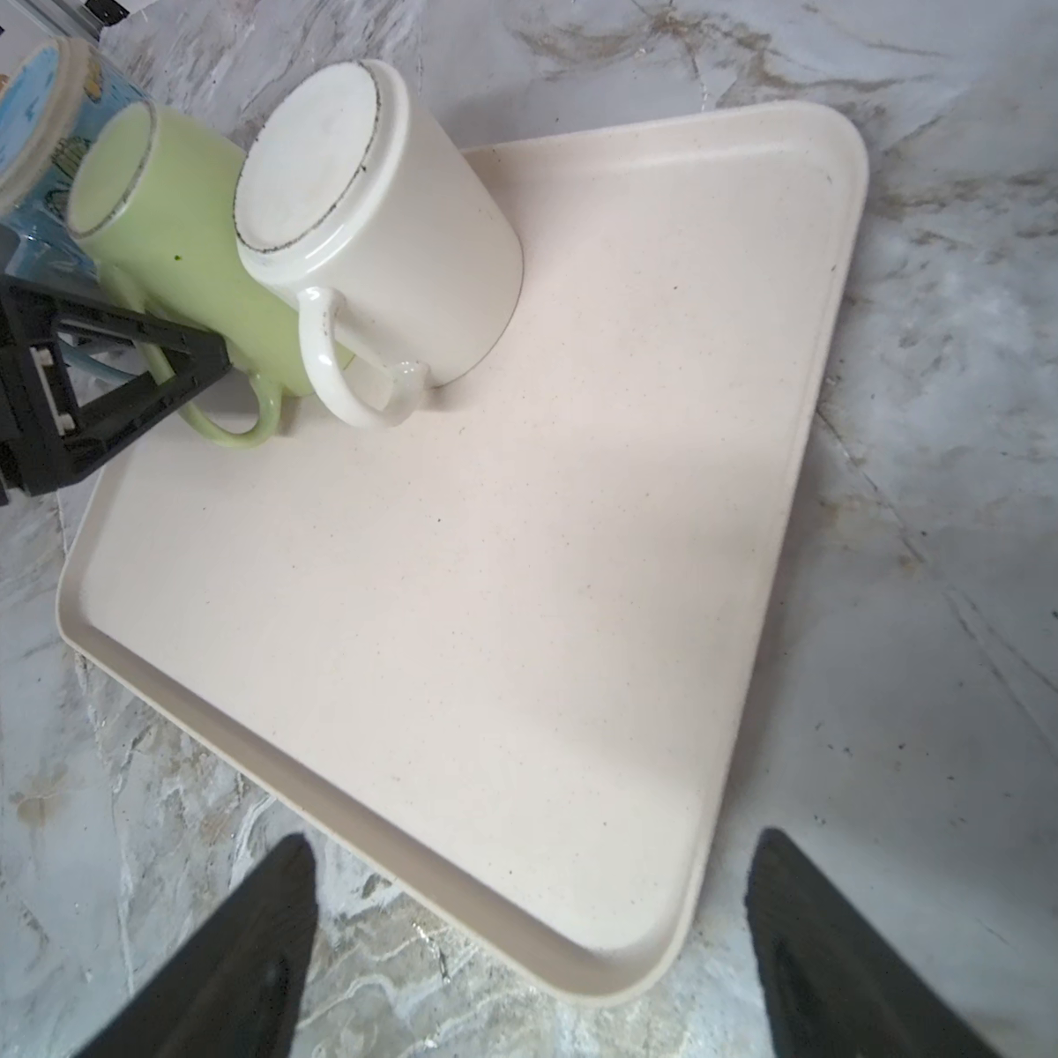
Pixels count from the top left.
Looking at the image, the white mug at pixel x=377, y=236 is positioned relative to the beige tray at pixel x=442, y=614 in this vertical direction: up.
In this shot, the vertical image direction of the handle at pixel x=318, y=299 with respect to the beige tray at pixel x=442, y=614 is up.
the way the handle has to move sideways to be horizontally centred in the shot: right.
